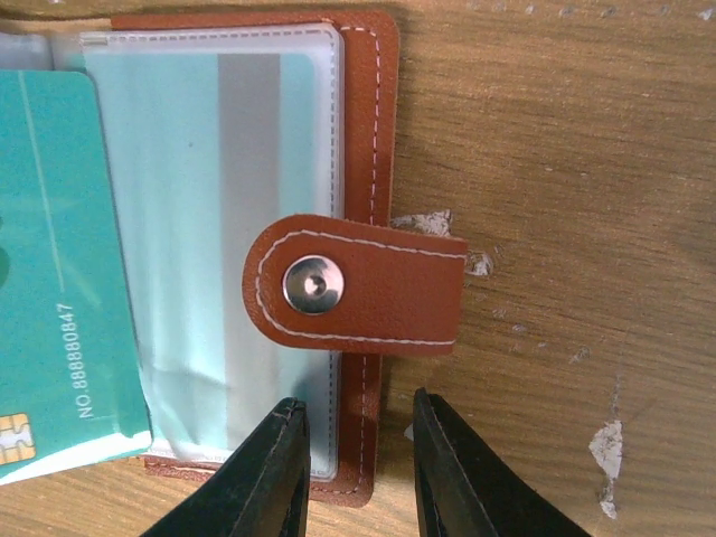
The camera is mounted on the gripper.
offset from gripper axis to the teal credit card located at (73, 408)	left by 0.064 meters and up by 0.002 meters
sensor-to-teal credit card located at (73, 408) distance	0.096 meters
